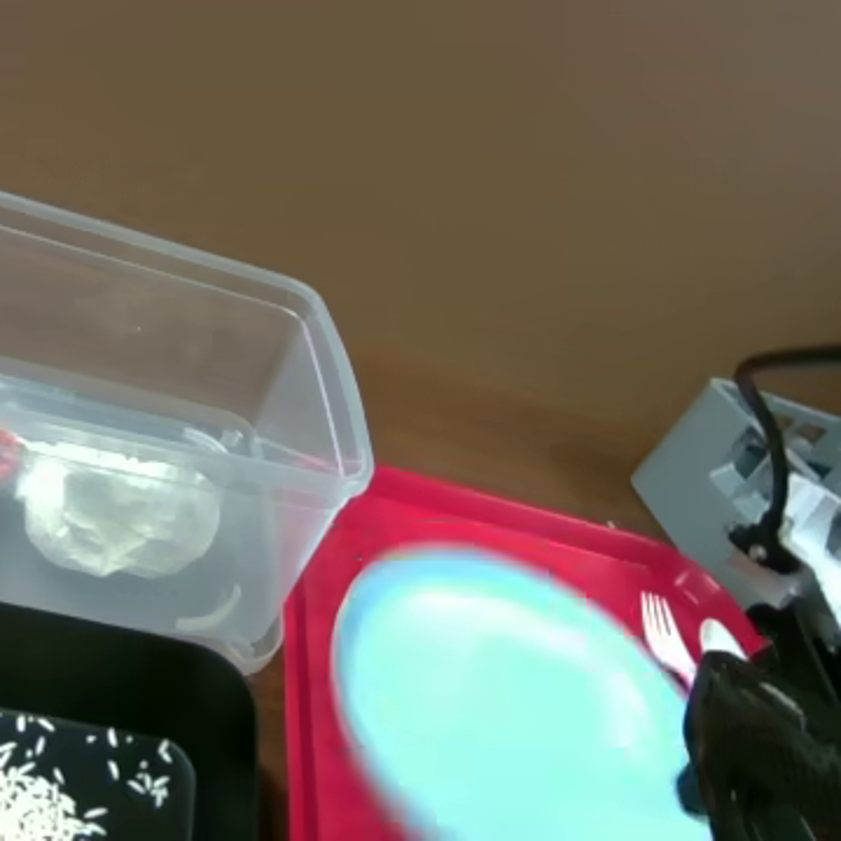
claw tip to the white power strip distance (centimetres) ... no white power strip visible
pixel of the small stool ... not in the image
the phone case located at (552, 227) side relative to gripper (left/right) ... not in this picture
